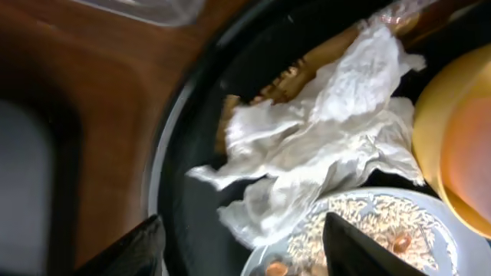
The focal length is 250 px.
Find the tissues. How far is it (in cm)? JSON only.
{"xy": [322, 146], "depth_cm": 13.4}
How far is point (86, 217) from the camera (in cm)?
19.6
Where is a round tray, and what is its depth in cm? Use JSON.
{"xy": [245, 62], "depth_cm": 16.1}
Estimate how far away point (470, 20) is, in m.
0.145
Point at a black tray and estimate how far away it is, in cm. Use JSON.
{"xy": [184, 229], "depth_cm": 19.3}
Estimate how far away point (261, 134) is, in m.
0.132
